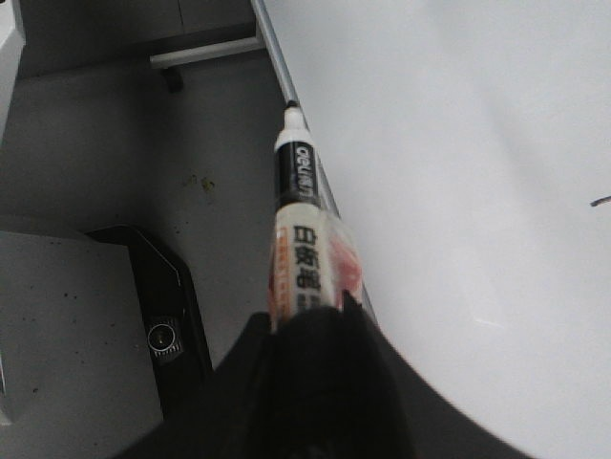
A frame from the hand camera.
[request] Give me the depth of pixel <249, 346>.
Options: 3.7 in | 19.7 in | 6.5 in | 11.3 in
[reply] 3.7 in
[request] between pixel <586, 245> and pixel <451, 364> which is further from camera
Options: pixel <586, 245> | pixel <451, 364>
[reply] pixel <451, 364>
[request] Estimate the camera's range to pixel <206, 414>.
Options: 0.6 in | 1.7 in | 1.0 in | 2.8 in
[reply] 2.8 in
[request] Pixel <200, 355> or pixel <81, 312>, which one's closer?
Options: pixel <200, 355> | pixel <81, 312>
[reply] pixel <81, 312>
